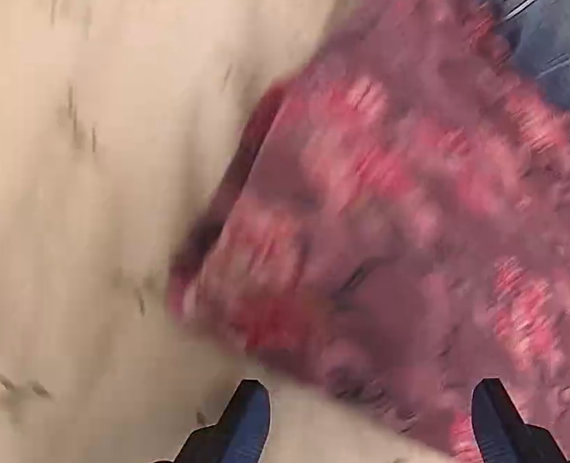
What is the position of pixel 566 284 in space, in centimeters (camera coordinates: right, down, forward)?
(18.3, 3.2, 23.9)

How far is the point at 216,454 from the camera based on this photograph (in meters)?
0.081

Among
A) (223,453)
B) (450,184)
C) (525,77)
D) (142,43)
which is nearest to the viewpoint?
(223,453)

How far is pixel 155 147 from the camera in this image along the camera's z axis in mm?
120

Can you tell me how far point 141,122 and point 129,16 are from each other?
0.038 metres

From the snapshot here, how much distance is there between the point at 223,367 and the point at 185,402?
1.5cm

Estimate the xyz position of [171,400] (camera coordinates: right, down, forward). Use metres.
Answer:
(-0.032, 0.043, 0.107)

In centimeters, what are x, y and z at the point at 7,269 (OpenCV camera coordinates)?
(-6.9, 0.7, 9.1)

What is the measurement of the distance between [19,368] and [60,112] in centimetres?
6.6

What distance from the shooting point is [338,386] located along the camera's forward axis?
0.419ft

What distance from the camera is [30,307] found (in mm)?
92

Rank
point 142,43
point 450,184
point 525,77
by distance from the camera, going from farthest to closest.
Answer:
point 525,77 > point 450,184 > point 142,43

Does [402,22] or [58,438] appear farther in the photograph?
[402,22]

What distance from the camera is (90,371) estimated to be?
97 millimetres

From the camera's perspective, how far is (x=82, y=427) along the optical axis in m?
0.092

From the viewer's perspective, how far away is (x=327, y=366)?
12.8 cm

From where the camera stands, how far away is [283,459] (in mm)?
111

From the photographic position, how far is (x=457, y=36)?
0.708 feet

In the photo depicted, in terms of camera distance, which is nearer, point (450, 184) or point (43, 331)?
point (43, 331)

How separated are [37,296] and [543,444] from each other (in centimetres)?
12.1

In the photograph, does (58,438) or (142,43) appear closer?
(58,438)

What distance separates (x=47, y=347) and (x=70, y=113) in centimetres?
6.1
